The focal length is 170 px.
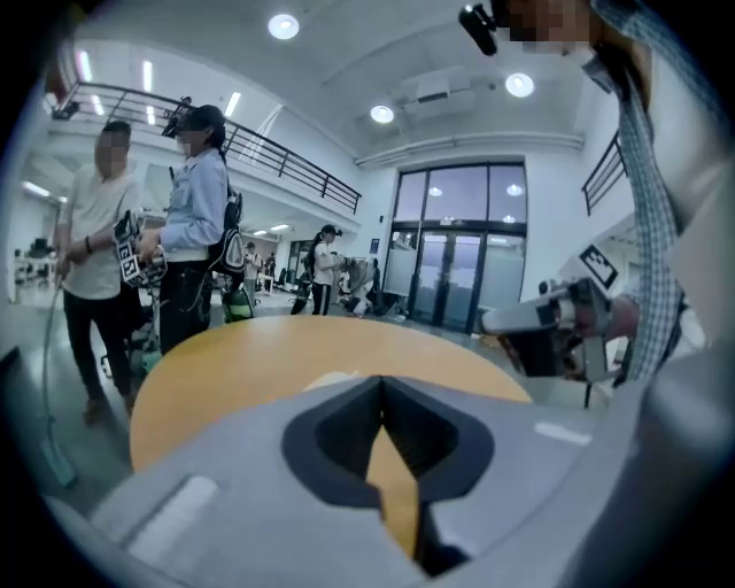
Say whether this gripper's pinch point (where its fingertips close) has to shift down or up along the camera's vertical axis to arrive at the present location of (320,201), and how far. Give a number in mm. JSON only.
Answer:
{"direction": "up", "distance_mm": 2086}

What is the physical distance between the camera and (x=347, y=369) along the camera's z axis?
40.3 cm

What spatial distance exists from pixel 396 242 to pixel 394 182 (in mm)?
1603

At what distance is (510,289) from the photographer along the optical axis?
2875mm

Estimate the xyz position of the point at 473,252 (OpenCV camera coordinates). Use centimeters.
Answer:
(210.6, -83.5, 328.1)

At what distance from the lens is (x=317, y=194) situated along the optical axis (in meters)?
3.607

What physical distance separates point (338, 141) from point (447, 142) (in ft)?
8.672

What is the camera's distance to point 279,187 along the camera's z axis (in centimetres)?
282.2

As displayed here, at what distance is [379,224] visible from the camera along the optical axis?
4.191 metres

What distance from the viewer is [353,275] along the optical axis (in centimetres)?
386.6

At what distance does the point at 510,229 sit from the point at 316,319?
3.878 m

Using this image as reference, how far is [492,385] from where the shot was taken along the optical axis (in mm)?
386

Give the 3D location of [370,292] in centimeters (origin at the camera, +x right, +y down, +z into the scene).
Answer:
(-6.7, 1.1, 401.9)

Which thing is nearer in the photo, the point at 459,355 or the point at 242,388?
the point at 242,388

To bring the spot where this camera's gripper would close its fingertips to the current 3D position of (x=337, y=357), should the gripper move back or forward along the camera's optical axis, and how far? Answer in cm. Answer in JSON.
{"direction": "forward", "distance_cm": 34.4}

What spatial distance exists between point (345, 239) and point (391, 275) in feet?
5.687

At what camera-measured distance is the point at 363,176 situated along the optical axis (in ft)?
14.572

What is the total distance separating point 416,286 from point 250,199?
4007 millimetres

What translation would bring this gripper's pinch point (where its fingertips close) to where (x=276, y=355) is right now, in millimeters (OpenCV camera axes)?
(-256, 110, 284)

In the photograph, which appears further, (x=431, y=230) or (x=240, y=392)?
(x=431, y=230)

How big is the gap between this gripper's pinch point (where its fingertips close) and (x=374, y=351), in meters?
0.449

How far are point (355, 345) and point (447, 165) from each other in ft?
15.134

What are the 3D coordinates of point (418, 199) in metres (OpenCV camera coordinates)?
(1.108, -2.270, 3.860)

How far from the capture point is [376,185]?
4218 millimetres

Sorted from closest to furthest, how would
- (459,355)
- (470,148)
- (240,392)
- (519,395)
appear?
(240,392) → (519,395) → (459,355) → (470,148)

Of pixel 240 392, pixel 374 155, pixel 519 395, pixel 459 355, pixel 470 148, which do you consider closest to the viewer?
pixel 240 392
